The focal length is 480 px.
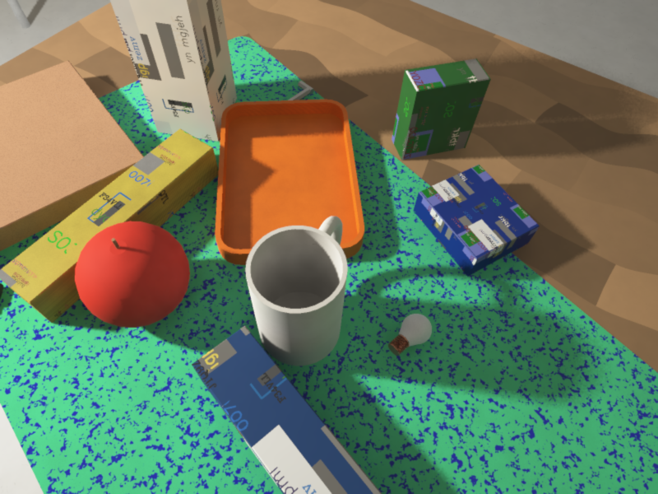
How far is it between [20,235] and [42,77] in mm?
192

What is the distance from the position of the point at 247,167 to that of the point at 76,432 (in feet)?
0.879

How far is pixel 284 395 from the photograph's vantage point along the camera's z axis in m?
0.318

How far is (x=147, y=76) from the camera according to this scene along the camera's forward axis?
440 mm

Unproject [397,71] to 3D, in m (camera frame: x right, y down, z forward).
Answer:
(0.081, -0.207, 0.567)

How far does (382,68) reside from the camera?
1.867 ft

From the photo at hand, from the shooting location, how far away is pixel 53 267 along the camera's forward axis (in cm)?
36.8

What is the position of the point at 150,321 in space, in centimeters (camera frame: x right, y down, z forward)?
(-13.2, 5.5, 35.4)

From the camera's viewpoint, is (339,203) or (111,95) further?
(111,95)

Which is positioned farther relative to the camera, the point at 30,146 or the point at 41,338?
the point at 30,146

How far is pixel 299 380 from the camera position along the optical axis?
364 millimetres

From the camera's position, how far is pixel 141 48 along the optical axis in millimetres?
415

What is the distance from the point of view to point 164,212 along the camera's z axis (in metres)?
0.430

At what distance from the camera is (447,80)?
0.425m

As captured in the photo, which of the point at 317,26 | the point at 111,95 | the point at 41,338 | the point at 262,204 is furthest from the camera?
the point at 317,26

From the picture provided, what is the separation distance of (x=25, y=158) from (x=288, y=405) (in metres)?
0.340

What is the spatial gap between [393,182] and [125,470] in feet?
1.082

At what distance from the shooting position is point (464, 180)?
43.9 cm

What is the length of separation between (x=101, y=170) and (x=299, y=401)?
0.283m

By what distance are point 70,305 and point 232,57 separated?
1.121ft

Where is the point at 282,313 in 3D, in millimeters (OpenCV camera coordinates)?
(-28, 40, 292)

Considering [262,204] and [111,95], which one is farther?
[111,95]

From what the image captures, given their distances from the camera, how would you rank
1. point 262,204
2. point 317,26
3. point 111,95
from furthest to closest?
point 317,26, point 111,95, point 262,204
